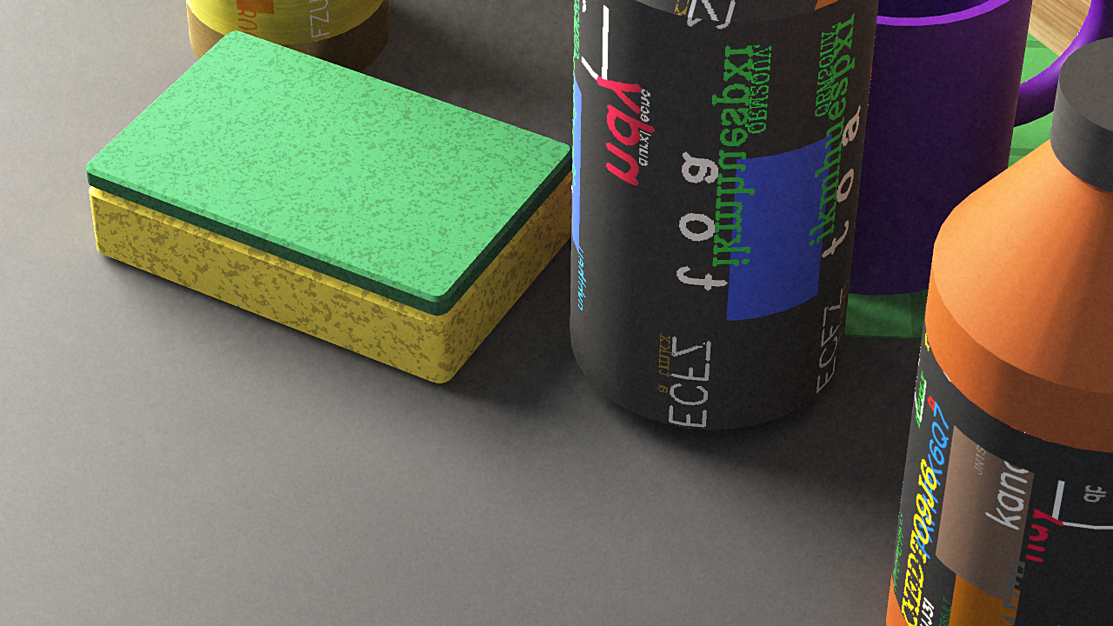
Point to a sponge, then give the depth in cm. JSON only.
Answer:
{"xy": [334, 203], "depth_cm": 64.2}

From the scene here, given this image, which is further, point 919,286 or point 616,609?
point 919,286

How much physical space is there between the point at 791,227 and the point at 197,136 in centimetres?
15.8

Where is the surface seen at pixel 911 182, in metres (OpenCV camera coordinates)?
(0.082, -0.030, 0.638)

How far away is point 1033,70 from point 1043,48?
11 millimetres

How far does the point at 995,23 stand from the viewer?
61.6 centimetres

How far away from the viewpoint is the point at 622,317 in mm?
606

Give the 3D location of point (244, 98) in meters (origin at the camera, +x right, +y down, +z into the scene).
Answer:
(-0.076, -0.052, 0.672)

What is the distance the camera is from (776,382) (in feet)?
2.010

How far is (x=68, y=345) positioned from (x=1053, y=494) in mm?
249

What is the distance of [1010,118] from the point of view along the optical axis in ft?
2.127

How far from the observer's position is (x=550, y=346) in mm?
648

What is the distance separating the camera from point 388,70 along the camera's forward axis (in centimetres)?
72.7

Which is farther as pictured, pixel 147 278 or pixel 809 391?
pixel 147 278

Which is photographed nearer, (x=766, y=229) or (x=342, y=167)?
(x=766, y=229)

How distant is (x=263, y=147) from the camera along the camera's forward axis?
0.658 metres

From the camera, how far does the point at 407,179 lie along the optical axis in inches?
25.56

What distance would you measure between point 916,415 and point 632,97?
0.088m
